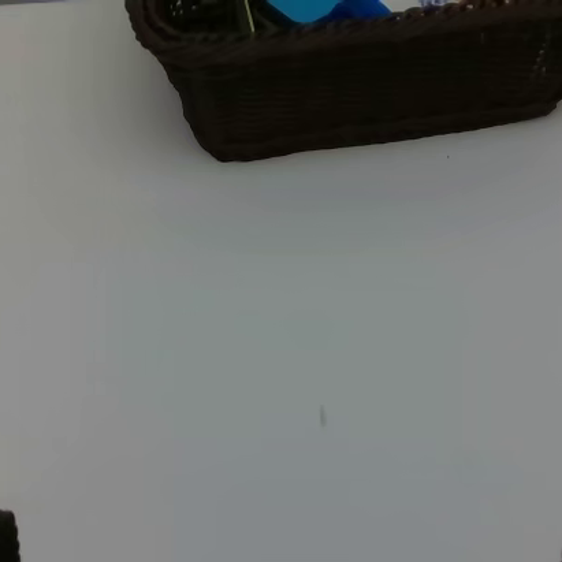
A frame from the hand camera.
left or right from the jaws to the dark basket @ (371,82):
Right.
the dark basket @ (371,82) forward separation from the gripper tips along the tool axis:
40.5cm.
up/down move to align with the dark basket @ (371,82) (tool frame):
Up: 2.0cm.
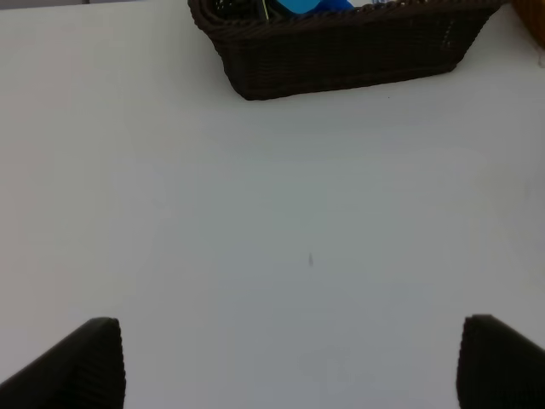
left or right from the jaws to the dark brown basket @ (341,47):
Right.
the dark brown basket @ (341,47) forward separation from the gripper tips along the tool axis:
40.0cm.
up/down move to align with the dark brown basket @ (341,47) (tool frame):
Up: 2.4cm.
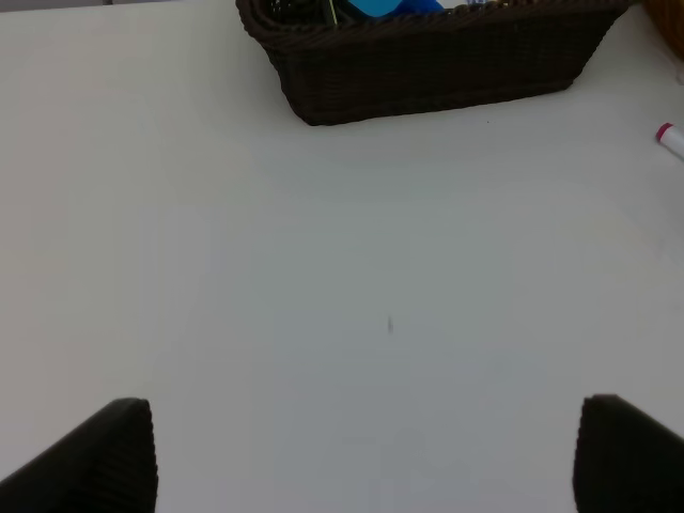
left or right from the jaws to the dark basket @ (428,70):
Right.
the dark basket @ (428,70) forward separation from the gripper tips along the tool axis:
40.9cm.
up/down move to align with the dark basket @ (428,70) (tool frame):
Up: 1.5cm.
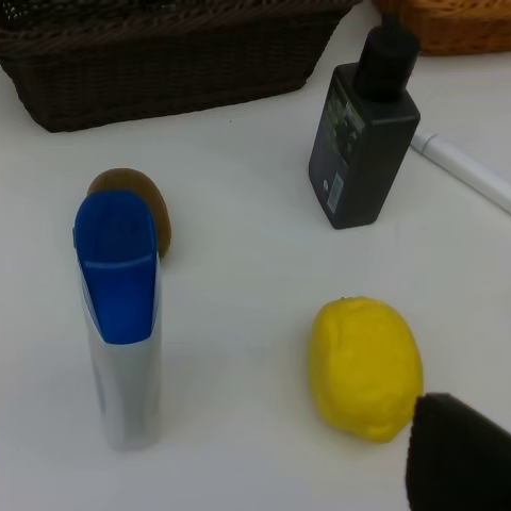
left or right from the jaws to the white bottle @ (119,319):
Left.
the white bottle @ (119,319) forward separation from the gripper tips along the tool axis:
12.8cm.
